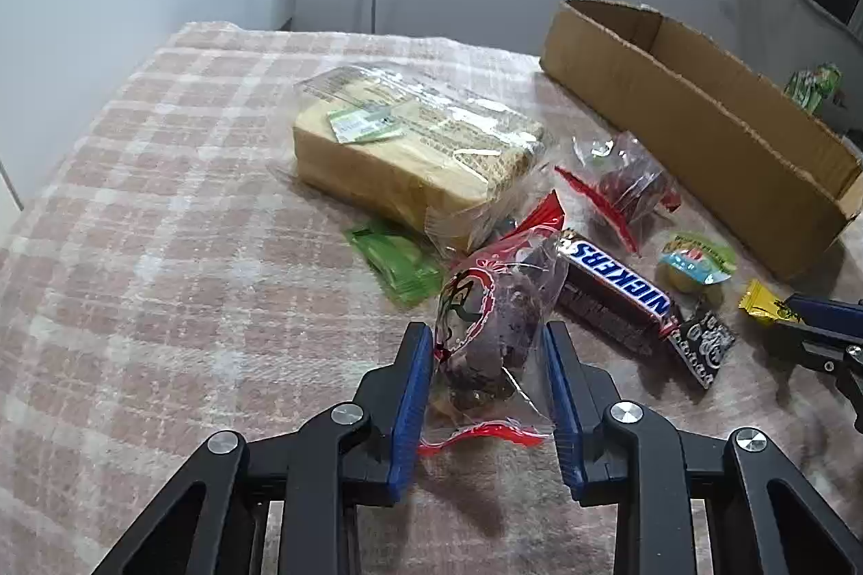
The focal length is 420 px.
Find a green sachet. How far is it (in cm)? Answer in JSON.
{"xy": [396, 260], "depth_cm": 15.8}
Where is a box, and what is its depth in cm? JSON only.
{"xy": [700, 120], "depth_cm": 21.7}
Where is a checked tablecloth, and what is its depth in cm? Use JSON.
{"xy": [153, 291], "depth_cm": 12.2}
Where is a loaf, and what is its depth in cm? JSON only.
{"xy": [413, 154], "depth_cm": 16.3}
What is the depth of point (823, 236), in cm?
17.8
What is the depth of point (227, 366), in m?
0.114
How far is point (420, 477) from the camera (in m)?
0.107
